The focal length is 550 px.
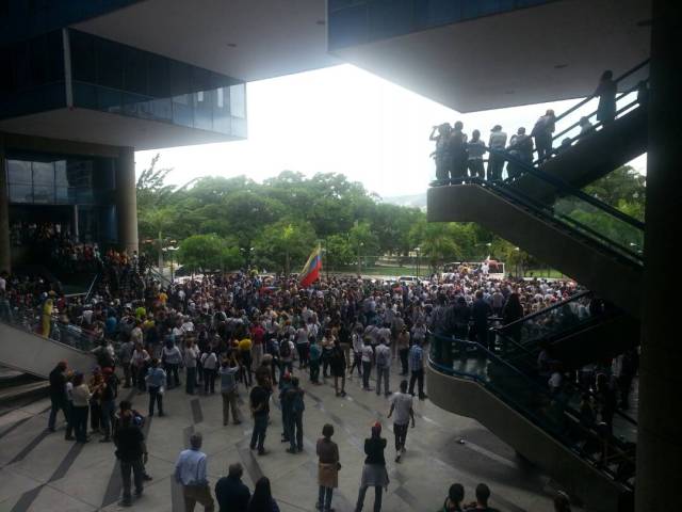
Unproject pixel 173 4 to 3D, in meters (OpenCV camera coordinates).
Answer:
(-5.52, -8.25, 18.17)

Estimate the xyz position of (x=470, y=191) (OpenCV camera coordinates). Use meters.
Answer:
(2.45, -1.22, 10.46)

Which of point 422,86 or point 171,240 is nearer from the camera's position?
point 422,86

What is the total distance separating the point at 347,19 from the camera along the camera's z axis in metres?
14.4

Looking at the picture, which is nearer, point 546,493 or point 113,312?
point 546,493

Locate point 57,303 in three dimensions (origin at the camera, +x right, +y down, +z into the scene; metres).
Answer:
(-10.79, 1.80, 21.02)

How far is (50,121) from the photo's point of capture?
2331cm

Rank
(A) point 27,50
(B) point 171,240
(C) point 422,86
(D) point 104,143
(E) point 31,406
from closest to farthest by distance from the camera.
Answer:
(E) point 31,406
(C) point 422,86
(A) point 27,50
(D) point 104,143
(B) point 171,240

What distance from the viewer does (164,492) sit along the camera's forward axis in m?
9.50

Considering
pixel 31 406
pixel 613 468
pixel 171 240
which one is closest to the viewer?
pixel 613 468

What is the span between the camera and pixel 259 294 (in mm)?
24984

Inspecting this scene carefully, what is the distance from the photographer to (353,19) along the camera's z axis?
14.2 meters

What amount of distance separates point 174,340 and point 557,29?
12.8m

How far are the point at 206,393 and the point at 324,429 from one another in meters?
7.60

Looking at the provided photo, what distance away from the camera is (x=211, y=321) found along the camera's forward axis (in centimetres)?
1977

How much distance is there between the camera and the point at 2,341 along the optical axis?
51.5ft

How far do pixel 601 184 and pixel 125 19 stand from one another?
94.5 feet

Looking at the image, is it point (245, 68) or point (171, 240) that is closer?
point (245, 68)

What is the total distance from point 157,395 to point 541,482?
342 inches

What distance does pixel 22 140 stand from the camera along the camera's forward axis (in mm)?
26688

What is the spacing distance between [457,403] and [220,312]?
1111 cm

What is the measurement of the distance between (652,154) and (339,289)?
69.2 ft

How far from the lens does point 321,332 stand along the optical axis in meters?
18.4
